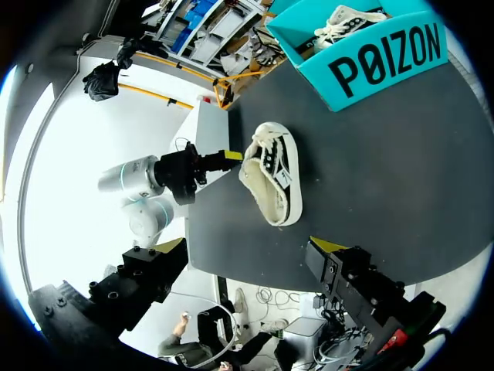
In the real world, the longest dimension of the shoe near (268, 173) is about 22.7 centimetres.
